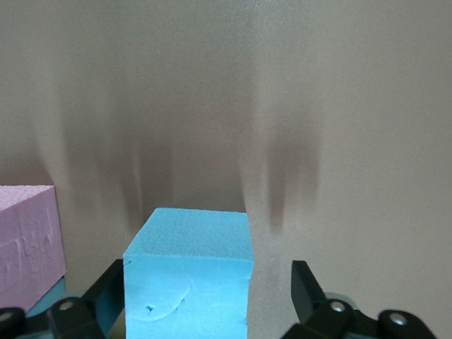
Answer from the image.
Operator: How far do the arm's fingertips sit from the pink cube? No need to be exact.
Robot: 103mm
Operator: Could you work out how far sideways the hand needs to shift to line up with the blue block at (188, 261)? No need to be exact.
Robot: 7mm to the left
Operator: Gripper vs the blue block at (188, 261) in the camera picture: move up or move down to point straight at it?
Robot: Up
